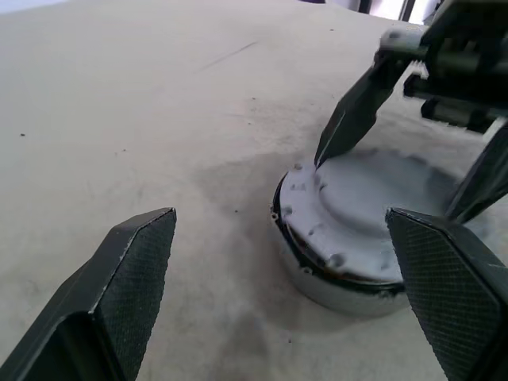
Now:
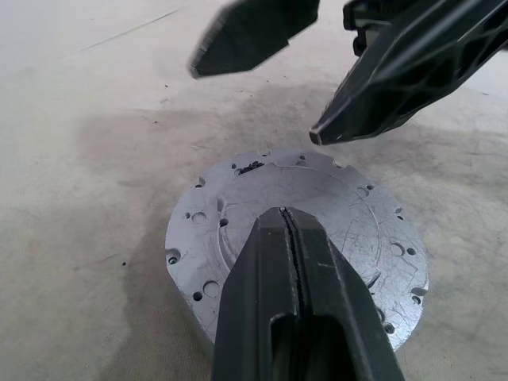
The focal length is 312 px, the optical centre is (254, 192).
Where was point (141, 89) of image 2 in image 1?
[243, 104]
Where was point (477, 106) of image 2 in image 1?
out of view
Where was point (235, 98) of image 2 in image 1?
[314, 111]
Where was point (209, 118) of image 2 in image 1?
[295, 124]
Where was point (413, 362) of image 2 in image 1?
hidden
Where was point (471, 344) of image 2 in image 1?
hidden
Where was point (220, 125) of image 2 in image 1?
[303, 129]
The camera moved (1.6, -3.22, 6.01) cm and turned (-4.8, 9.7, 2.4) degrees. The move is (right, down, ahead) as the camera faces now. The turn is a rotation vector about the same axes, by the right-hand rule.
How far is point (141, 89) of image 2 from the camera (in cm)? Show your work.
In image 1: (243, 104)
Lens distortion: small
Without the rotation = (243, 104) rotated by (4.8, -9.7, -2.4) degrees = (184, 74)
Disparity in x = 184 - 141 = 43 px
Pixels from centre = 184 - 254 = -70 px
Depth = (focal length · move right - pixels from centre · move ahead) / disparity = (312 · 1.6 - (-70) · 6.01) / 43 = (499.2 - (-420.7)) / 43 = 919.9 / 43 = 21.4 cm
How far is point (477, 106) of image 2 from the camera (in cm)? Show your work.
In image 1: out of view, so can't triangulate
Depth ≈ 23.1 cm
